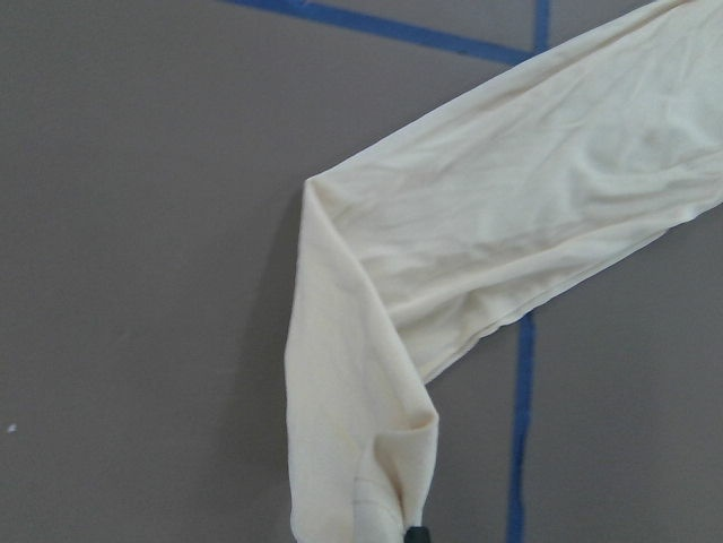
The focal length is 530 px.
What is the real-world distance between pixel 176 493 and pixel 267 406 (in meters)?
0.05

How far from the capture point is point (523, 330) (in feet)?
0.94

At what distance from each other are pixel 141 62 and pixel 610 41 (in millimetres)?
266

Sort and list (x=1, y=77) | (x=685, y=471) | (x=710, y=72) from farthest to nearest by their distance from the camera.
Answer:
(x=710, y=72)
(x=685, y=471)
(x=1, y=77)

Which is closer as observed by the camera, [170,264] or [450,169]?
[170,264]

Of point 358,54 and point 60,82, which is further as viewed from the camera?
point 358,54

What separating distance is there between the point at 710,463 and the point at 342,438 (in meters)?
0.26

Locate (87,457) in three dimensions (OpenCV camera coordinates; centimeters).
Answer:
(-11.4, 7.6, 21.9)

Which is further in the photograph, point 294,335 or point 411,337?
point 411,337

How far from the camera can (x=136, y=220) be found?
0.23 meters

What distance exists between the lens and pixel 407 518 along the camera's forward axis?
15.6 centimetres

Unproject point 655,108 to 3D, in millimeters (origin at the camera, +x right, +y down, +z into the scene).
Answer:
(181, -102, 322)

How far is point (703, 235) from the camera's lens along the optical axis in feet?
1.07

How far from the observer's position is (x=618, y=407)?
30.3 centimetres

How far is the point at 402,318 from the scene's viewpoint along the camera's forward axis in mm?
257

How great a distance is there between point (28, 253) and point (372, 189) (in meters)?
0.15

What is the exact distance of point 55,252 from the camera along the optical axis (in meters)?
0.22

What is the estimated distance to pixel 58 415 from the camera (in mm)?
217

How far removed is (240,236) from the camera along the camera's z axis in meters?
0.24

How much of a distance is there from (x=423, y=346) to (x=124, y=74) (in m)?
0.19

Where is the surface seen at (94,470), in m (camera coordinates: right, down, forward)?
(-0.112, 0.082, 0.219)

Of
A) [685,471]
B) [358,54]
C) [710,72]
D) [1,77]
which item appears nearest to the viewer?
[1,77]

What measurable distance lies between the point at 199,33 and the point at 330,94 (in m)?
0.07
